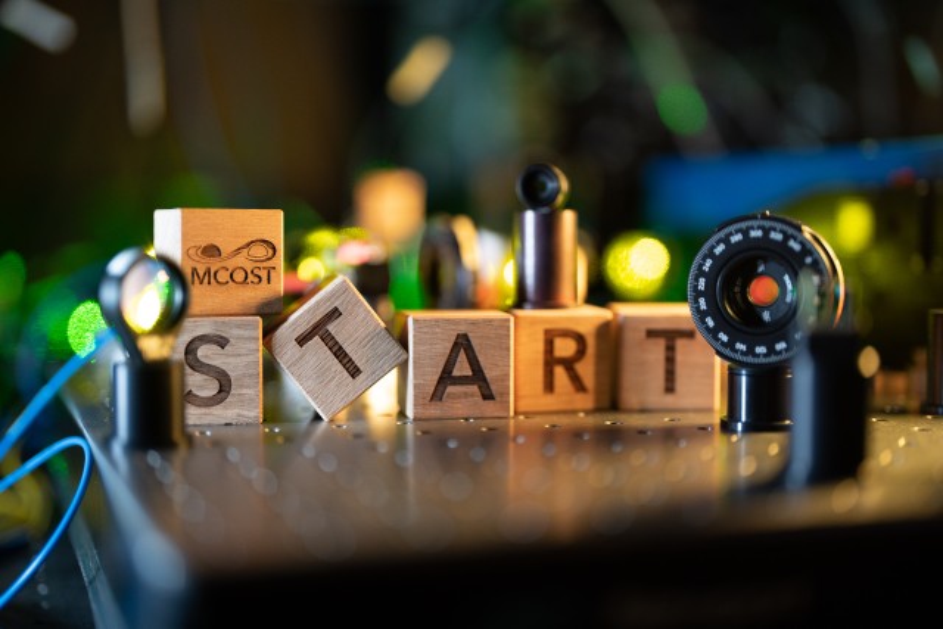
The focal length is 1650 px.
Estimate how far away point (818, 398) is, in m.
0.495
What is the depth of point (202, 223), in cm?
61.9
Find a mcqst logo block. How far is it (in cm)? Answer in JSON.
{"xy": [226, 257], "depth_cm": 62.0}
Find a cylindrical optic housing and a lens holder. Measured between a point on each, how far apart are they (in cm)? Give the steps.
Cylindrical optic housing: at (545, 240), depth ~ 67.1 cm
Lens holder: at (762, 308), depth ~ 57.7 cm
Offset in the image plane ~ 7.6 cm
Depth offset = 67.1 - 57.7 = 9.4 cm
Straight-line distance = sqrt(offset in the image plane**2 + depth offset**2) = sqrt(7.6**2 + 9.4**2) = 12.1 cm
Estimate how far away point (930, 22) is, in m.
0.996
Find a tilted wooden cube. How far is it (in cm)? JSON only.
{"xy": [333, 345], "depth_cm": 61.3}
